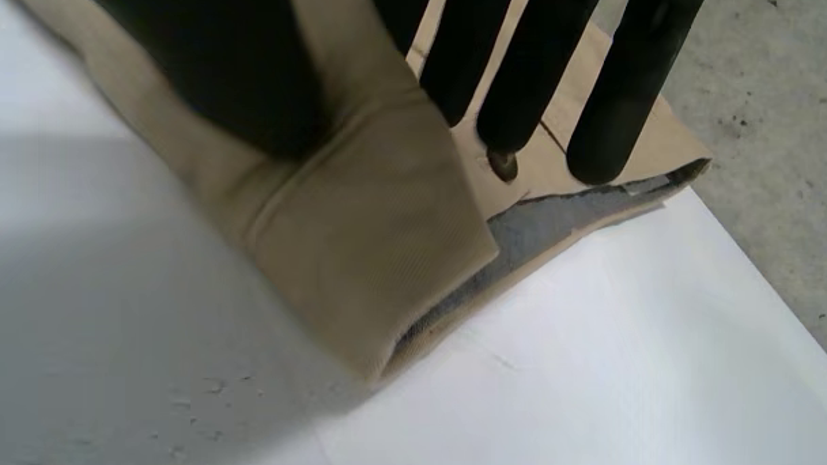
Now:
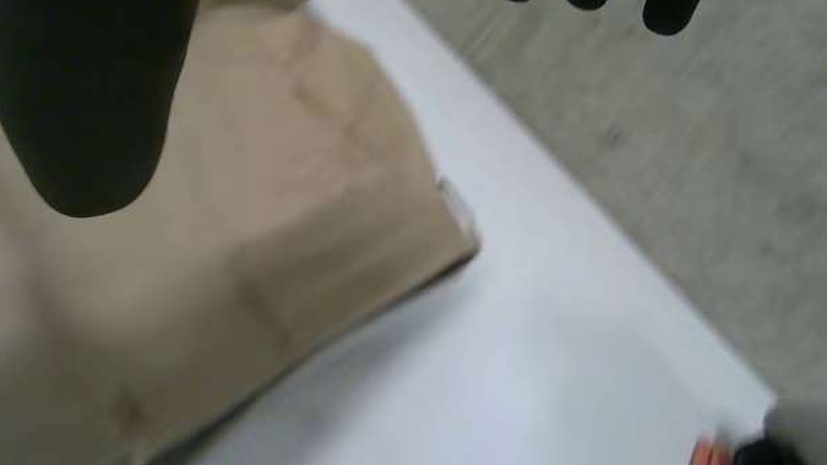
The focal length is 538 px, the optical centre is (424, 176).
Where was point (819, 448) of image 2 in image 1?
out of view
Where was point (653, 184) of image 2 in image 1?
[783, 185]
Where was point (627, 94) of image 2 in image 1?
[762, 75]
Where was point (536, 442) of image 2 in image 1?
[681, 424]
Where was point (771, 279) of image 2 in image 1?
out of view
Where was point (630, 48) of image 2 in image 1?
[773, 21]
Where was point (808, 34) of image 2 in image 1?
out of view
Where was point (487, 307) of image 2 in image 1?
[607, 245]
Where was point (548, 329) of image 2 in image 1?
[678, 298]
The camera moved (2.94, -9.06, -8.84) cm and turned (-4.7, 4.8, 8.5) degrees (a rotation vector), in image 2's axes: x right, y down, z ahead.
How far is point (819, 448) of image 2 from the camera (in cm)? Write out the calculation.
Match in image 1: out of view, so can't triangulate
Depth by eye ~ 32.2 cm
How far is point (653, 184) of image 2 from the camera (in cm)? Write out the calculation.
Match in image 1: (783, 185)
Lens distortion: small
Corrected for the turn = (783, 185) rotated by (4.7, -4.8, -8.5) degrees = (717, 94)
Disparity in y = 94 - 184 = -90 px
Pixels from centre = 94 - 176 = -82 px
Depth = (focal length * move down - pixels from centre * move ahead) / disparity = (538 * (-9.06) - (-82) * (-8.84)) / (-90) = (-4874.28 - 724.88) / (-90) = -5599.16 / (-90) = 62.2 cm
